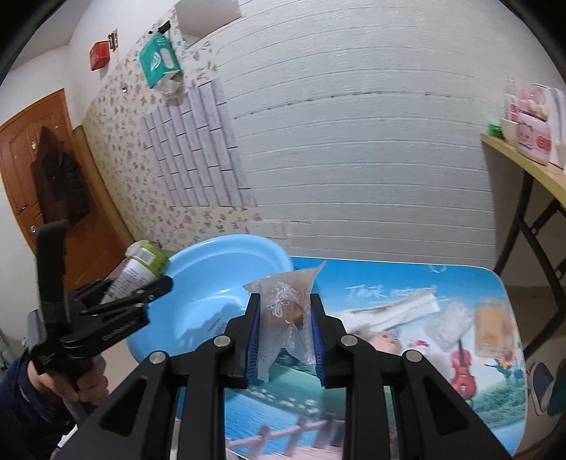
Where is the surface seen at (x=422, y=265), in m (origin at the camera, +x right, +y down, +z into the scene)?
(0.256, 0.042, 0.340)

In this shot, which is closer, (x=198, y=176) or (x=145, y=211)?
(x=198, y=176)

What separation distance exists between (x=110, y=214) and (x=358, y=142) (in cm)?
217.5

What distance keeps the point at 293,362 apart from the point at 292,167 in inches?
26.93

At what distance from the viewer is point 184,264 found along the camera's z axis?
352mm

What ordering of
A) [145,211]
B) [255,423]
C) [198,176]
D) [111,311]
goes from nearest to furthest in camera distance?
[111,311]
[255,423]
[198,176]
[145,211]

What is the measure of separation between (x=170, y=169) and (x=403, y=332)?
1.22 meters

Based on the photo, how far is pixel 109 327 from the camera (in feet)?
0.37

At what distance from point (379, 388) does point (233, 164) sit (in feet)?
3.05

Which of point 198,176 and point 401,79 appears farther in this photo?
point 198,176

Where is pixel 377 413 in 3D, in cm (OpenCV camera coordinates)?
(2.4, 4.4, 3.9)

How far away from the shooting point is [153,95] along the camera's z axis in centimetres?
74.7

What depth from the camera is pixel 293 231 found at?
3.172ft

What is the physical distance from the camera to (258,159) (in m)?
0.81

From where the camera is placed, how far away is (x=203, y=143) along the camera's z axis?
33.26 inches

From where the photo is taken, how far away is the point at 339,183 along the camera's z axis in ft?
2.44

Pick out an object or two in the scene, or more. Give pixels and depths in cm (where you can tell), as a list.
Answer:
- table (354, 279): 35.6 cm
- clear snack packet (283, 304)
- basin (219, 283): 37.6 cm

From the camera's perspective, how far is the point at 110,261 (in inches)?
67.82
